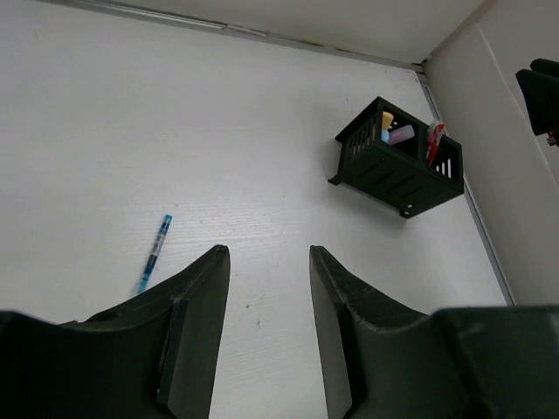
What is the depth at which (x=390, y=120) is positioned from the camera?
55.2 centimetres

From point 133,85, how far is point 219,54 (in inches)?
6.84

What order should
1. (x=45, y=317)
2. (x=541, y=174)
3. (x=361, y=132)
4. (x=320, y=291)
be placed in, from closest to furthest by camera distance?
1. (x=320, y=291)
2. (x=45, y=317)
3. (x=361, y=132)
4. (x=541, y=174)

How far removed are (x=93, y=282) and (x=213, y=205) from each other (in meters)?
0.185

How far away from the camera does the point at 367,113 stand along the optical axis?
0.583 meters

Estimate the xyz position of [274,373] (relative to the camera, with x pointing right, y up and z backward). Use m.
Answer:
(-0.010, -0.213, -0.456)

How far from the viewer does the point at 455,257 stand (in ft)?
2.262

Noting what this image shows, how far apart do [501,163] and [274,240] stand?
1.913 feet

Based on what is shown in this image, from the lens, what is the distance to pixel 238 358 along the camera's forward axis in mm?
443

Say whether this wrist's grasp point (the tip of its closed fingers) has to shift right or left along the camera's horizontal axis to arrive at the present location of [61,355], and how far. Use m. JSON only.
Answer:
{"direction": "left", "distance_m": 0.021}

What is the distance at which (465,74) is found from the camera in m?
0.824

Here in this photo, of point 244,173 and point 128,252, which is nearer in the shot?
point 128,252

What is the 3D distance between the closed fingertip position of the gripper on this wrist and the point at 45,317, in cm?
35.0

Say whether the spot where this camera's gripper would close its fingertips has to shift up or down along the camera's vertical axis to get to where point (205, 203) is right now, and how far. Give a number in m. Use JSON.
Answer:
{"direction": "up", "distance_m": 0.032}

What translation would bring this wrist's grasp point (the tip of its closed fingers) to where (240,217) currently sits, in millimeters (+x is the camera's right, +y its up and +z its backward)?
(-56, 11, -365)

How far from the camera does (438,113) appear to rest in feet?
2.835

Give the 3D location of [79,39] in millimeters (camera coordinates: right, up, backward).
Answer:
(-301, 260, -502)

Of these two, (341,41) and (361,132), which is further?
(341,41)

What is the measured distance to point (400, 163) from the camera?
52.6 cm

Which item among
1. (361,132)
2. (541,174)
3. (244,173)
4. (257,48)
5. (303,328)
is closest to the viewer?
(303,328)

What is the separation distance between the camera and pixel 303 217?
1.848 feet

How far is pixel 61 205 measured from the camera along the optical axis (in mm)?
416

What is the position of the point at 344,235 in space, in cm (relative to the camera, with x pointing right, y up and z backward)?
(10.7, -3.5, -58.7)

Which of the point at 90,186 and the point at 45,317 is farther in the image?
the point at 90,186

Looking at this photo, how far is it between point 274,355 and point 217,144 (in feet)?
1.071

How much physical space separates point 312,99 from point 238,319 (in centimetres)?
43.6

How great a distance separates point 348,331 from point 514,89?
34.62 inches
